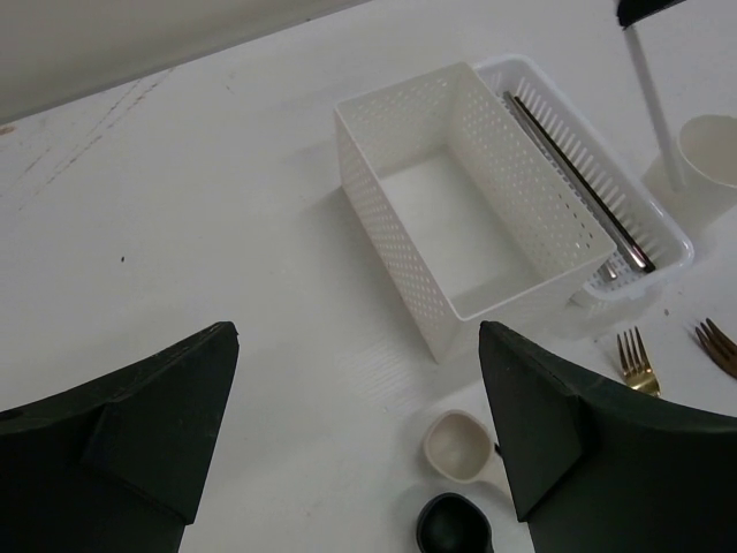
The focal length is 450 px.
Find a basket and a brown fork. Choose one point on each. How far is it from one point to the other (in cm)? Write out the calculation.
Basket: pixel (479, 230), depth ~ 40.8 cm
Brown fork: pixel (638, 373), depth ~ 35.2 cm
Offset across the image ~ 16.4 cm
Depth offset = 40.8 - 35.2 = 5.6 cm
Total distance = sqrt(offset across the image**2 + depth offset**2) = sqrt(16.4**2 + 5.6**2) = 17.3 cm
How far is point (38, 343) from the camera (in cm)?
36.4
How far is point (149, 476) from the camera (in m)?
0.091
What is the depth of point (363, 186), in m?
0.353
